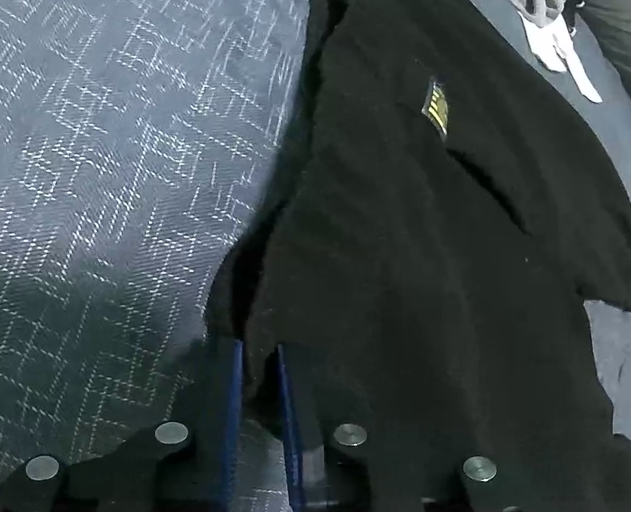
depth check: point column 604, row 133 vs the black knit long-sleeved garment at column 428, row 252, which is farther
Point column 604, row 133 is the farther one.
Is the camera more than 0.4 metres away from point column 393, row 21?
no
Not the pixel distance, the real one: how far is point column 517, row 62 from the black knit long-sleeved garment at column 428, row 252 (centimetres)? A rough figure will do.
Straight line: 25 centimetres.
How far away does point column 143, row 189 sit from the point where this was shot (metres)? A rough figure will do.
It's about 0.14 metres away.
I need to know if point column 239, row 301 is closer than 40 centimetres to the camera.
yes
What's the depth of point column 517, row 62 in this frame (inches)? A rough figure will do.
Approximately 13 inches.
